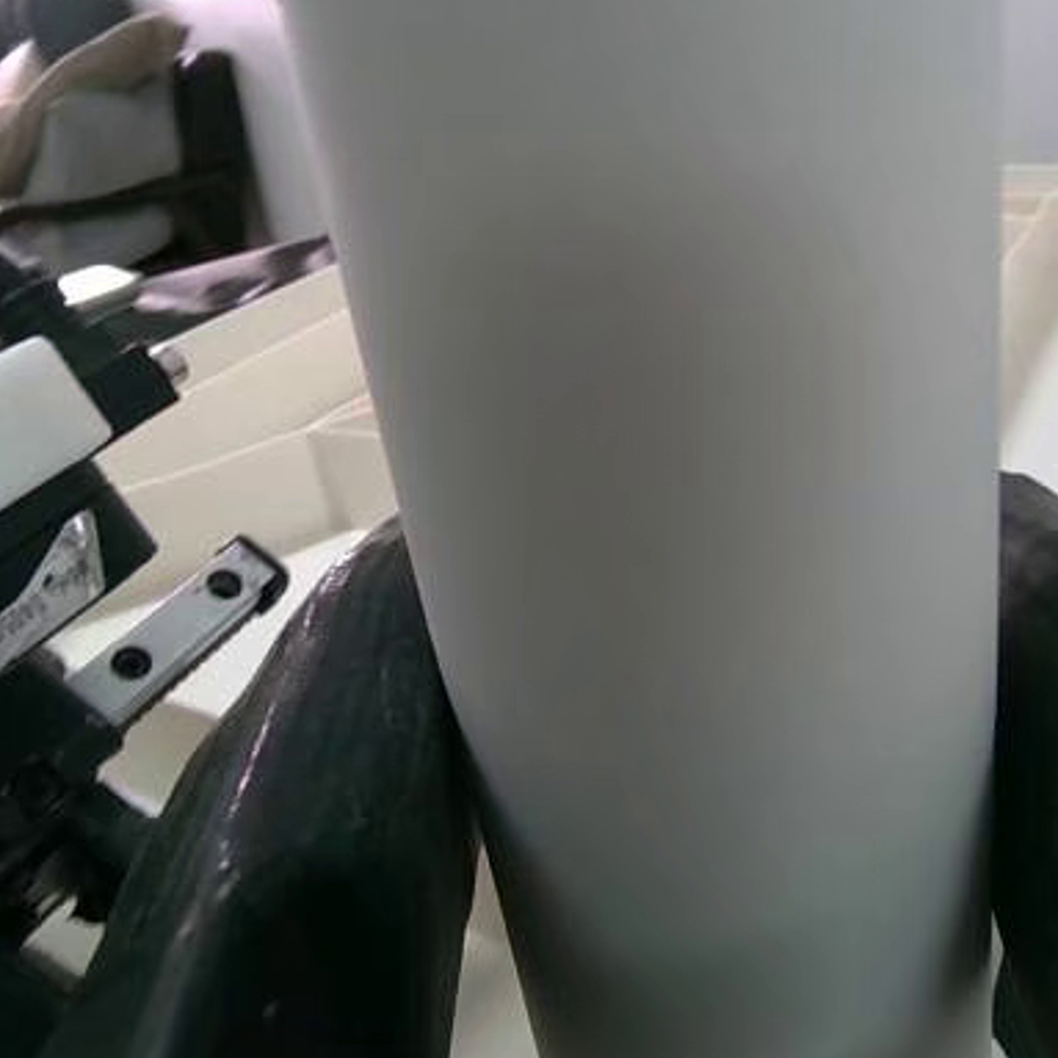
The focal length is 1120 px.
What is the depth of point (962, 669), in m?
0.064
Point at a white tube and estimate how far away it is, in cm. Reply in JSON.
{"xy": [645, 42], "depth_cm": 5.4}
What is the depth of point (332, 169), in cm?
6.0
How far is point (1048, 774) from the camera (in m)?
0.064
